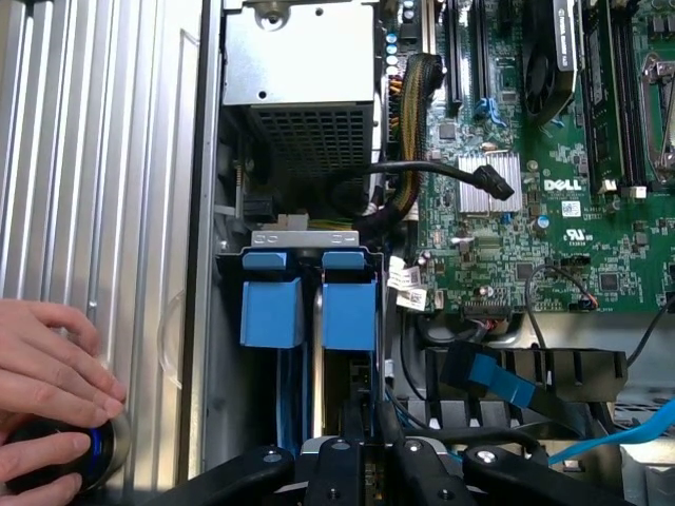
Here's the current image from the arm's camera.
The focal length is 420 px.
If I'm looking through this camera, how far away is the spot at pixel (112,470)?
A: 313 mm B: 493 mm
A: 313 mm
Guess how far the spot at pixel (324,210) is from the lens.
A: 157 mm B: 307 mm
B: 307 mm
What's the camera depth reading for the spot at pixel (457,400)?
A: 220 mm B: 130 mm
A: 220 mm
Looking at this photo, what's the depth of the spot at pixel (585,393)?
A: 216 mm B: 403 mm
A: 216 mm
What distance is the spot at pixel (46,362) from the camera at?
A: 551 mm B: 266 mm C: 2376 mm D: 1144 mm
B: 266 mm
